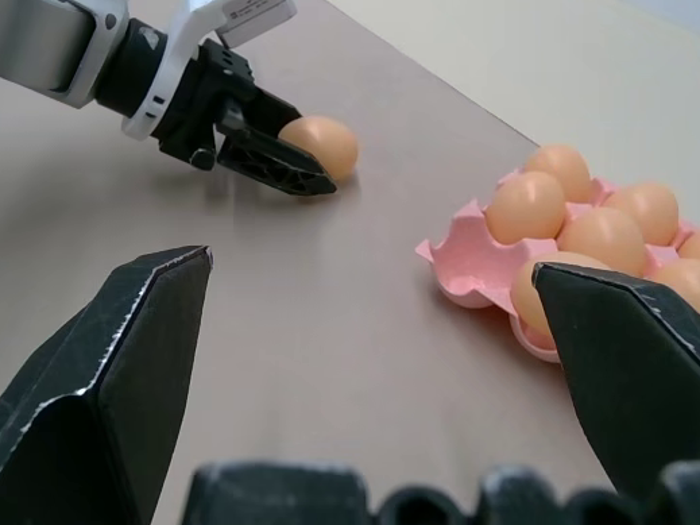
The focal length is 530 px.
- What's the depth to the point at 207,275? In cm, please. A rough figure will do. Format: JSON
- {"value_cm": 10}
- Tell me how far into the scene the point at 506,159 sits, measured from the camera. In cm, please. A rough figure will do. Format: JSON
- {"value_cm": 38}
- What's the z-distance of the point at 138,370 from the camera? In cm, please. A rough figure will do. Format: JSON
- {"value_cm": 7}
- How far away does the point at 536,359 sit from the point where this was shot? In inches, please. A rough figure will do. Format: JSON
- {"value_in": 10}
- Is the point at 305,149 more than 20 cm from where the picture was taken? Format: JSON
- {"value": true}
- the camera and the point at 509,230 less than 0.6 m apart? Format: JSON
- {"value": true}
